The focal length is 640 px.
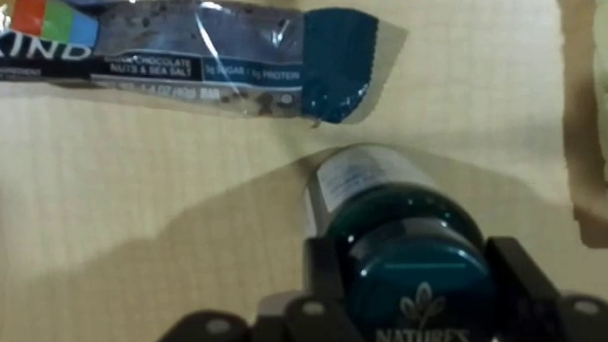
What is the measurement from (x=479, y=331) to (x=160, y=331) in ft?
0.507

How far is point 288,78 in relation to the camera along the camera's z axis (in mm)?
240

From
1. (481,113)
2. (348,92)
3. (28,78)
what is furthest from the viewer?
(481,113)

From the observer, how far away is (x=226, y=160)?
25.8cm

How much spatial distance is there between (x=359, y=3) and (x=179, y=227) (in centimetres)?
11.4

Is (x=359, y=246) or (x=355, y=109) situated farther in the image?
(x=355, y=109)

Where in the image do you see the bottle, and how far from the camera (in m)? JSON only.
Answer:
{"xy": [405, 207], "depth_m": 0.173}

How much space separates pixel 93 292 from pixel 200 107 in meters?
0.088

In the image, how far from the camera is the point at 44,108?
250 millimetres

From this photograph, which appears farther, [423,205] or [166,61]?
[166,61]

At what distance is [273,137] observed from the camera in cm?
25.8

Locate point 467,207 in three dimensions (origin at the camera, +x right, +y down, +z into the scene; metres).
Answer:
(0.069, 0.015, 0.268)

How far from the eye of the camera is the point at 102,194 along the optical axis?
0.256 metres

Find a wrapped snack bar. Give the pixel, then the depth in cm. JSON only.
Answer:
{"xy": [140, 50], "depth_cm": 22.6}

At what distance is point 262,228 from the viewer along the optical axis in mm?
262

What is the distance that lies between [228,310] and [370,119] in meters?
0.099

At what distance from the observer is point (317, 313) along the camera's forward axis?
0.123m

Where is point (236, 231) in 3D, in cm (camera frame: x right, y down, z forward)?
(-2.8, 2.5, 26.2)

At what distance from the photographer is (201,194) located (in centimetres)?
25.9
